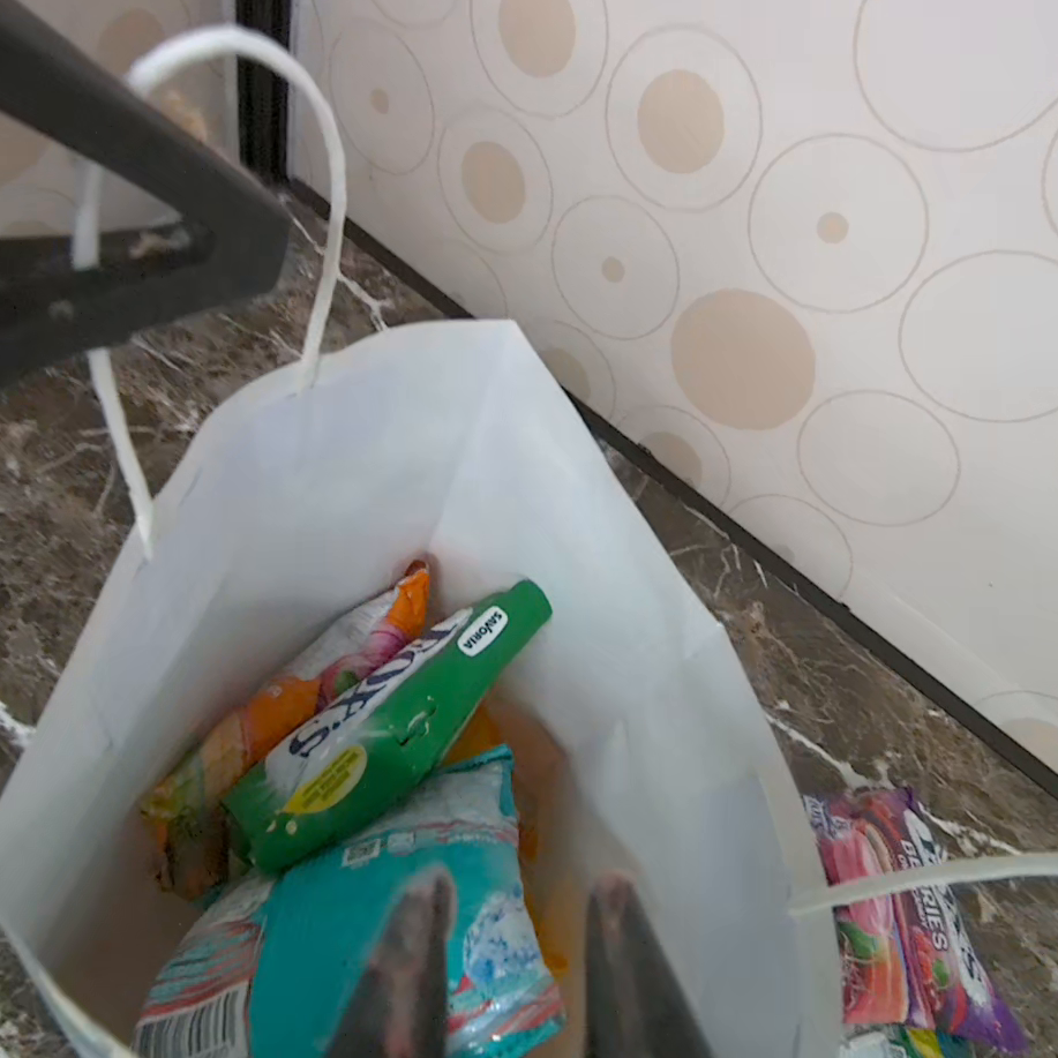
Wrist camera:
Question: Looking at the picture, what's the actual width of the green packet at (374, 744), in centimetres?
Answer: 4.1

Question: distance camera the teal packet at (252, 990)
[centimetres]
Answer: 21.0

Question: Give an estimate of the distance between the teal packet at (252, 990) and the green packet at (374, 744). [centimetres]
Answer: 8.1

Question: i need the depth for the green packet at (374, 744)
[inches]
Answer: 10.9

